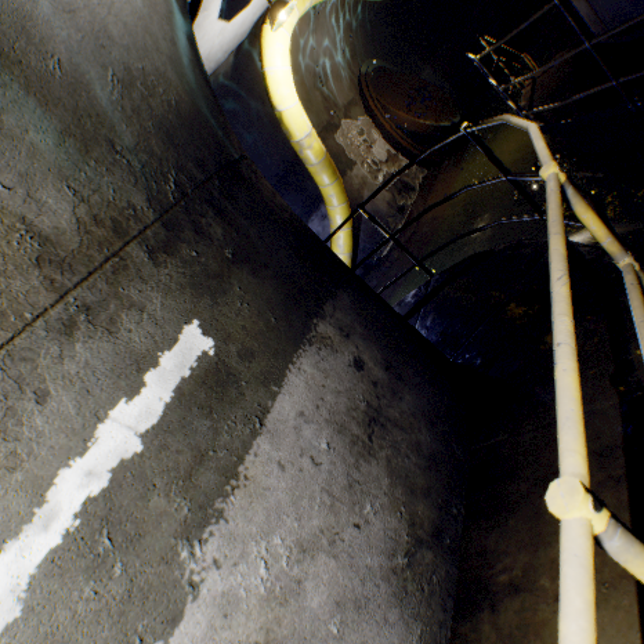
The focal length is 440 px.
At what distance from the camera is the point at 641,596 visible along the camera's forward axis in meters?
1.53

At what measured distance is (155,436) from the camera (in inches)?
67.7

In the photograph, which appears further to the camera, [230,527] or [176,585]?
[230,527]

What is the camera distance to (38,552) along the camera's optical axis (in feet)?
4.61

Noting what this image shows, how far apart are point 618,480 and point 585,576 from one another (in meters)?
1.64

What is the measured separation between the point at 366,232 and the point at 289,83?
3.38 metres

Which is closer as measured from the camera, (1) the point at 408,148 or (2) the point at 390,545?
(2) the point at 390,545

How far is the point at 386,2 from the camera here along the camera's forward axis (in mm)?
12029

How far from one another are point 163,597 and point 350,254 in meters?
7.27

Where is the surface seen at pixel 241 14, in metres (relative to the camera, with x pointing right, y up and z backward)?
(-0.98, 3.88, -5.73)

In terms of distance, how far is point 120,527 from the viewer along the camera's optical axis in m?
1.54

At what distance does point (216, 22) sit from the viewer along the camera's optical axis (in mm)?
5305

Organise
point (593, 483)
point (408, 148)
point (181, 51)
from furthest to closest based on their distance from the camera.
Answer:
1. point (408, 148)
2. point (181, 51)
3. point (593, 483)

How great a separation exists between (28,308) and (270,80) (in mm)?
5843

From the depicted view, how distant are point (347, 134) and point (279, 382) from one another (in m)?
8.63

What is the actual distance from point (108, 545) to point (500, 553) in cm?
176

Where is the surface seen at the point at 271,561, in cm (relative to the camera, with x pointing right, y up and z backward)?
(-19, -95, -177)

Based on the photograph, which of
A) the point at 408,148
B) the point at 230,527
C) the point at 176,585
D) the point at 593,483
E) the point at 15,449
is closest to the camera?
the point at 15,449

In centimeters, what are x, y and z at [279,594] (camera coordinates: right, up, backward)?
(-15, -106, -174)

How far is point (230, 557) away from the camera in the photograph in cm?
170

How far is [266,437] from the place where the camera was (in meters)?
1.99

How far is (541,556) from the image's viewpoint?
195 cm
